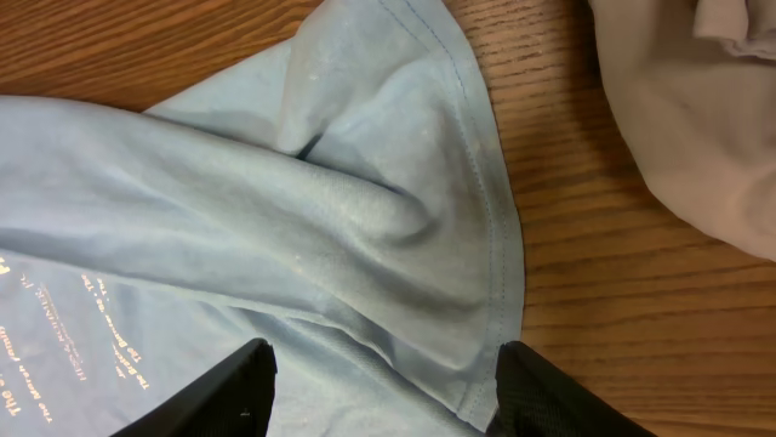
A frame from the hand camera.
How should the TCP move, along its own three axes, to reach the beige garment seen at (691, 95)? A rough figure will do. Using the gripper's own axes, the move from the fingertips to the beige garment seen at (691, 95) is 8 cm to the right, 6 cm up and 4 cm forward.
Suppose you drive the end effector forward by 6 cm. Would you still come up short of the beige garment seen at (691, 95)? No
